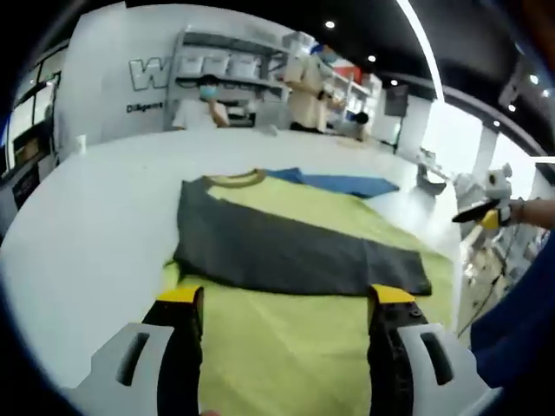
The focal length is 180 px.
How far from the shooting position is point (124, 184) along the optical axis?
0.271 meters

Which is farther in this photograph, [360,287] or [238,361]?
[360,287]

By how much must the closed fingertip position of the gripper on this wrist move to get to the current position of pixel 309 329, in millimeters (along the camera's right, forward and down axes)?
(25, 3, 49)

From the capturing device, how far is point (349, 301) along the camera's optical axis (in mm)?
156

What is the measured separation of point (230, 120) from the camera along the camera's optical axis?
6.867ft

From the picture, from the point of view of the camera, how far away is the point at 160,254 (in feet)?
0.541

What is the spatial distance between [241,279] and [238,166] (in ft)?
1.045

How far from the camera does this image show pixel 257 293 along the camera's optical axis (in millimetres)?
152

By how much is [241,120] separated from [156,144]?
1.809 meters

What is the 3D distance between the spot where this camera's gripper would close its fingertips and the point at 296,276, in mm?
54

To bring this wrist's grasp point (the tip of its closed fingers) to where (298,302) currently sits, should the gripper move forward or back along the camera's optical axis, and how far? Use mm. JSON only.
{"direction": "forward", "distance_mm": 25}

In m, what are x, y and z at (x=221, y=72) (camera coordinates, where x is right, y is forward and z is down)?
(-0.704, 1.644, -1.591)

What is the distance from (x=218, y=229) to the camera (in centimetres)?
21.2

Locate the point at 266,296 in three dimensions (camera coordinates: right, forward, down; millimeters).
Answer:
(-13, 151, 78)

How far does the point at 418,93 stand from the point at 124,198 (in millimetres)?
5831

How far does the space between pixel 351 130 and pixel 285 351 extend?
2802 millimetres

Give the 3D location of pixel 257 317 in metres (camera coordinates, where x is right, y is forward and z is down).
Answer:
(-0.019, 0.131, 0.089)

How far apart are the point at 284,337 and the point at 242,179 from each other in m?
0.290

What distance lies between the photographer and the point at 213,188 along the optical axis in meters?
0.301

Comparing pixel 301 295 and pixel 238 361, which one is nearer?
pixel 238 361

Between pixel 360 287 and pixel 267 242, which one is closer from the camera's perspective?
pixel 360 287

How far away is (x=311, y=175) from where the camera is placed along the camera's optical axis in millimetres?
446

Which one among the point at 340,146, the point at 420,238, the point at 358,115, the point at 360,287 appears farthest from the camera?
the point at 358,115

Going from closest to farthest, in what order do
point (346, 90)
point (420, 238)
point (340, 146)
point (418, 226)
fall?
point (420, 238) < point (418, 226) < point (340, 146) < point (346, 90)

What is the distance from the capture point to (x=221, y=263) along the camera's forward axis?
0.551ft

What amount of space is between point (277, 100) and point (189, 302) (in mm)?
3265

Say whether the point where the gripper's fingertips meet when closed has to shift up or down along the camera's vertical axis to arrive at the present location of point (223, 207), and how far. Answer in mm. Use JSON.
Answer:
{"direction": "up", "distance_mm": 52}
